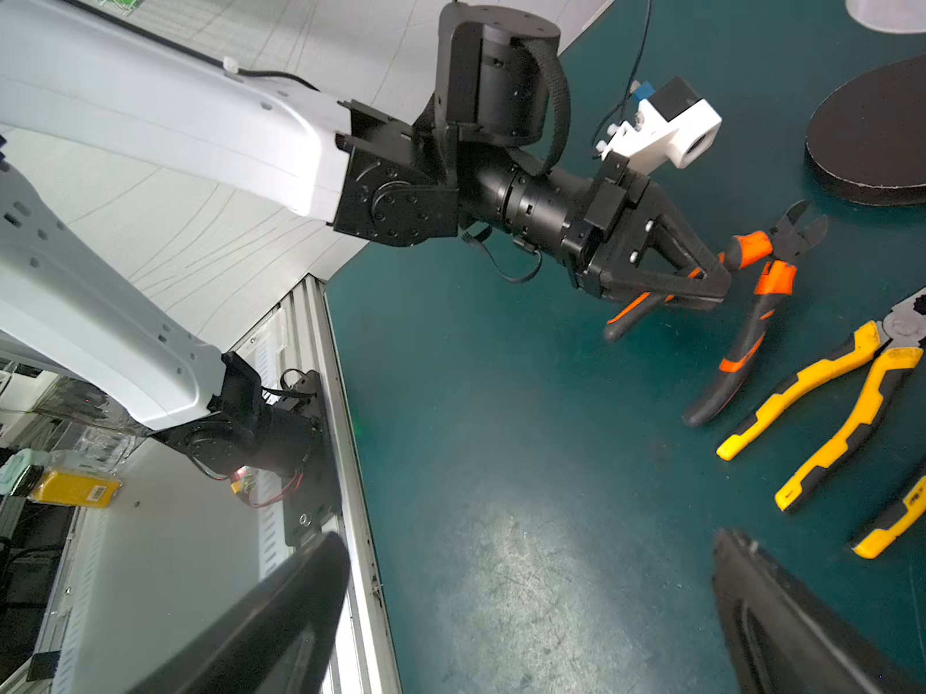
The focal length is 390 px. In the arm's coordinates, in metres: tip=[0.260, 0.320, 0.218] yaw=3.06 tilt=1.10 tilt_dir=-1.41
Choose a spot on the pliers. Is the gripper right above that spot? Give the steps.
Pliers: pixel (887, 340)
Going straight down, the gripper lands at: (658, 595)
Gap right in the picture ≈ 0.165 m
Gap up in the picture ≈ 0.125 m
Picture right, in the arm's axes = (cos(yaw), sin(yaw)) = (cos(3.06), sin(3.06)) = (-0.997, 0.082)
Picture up, in the arm's axes = (-sin(yaw), cos(yaw)) = (-0.082, -0.997)
Move = gap right × picture right + gap up × picture up = 0.165 × (-0.997, 0.082) + 0.125 × (-0.082, -0.997) = (-0.175, -0.111) m
Goal = tip + move = (0.260, 0.320) + (-0.175, -0.111) = (0.085, 0.209) m
Length of the move = √((-0.175)² + (-0.111)²) = 0.207 m
Lined up (within 0.02 m)? 0.207 ≥ 0.02, so no
